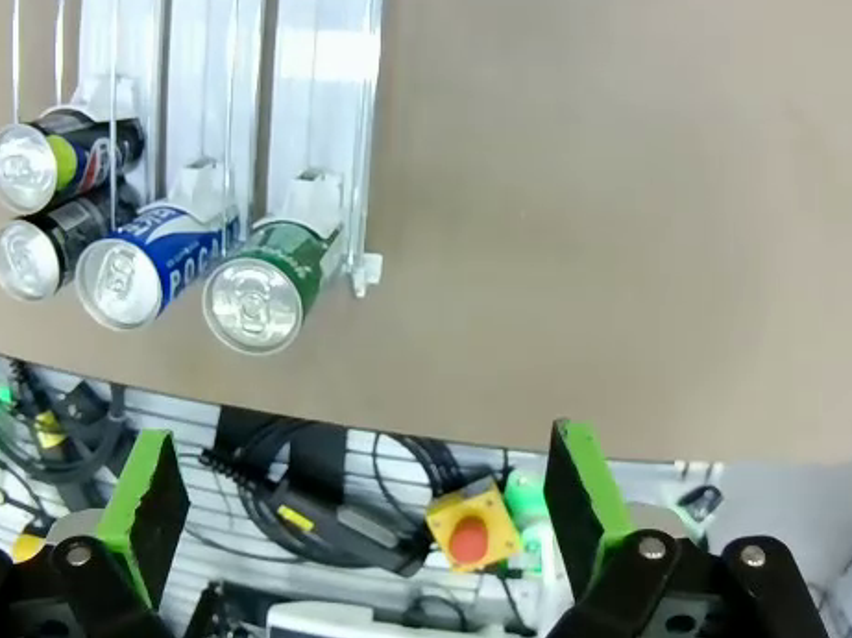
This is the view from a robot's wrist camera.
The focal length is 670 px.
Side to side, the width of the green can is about 47 mm.
